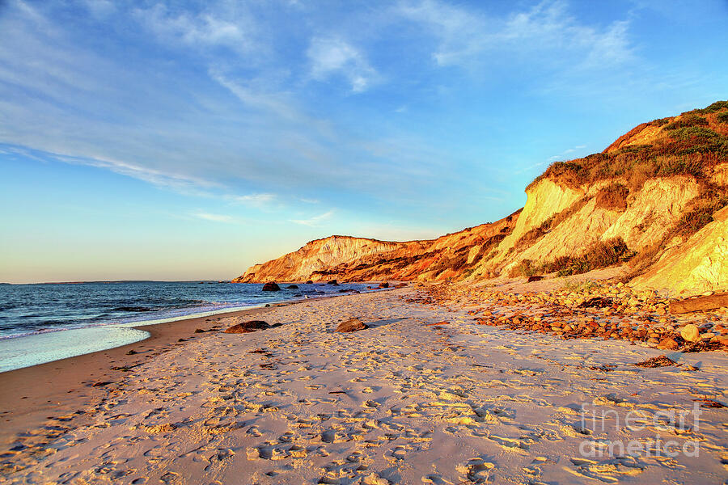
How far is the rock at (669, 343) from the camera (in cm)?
509.4
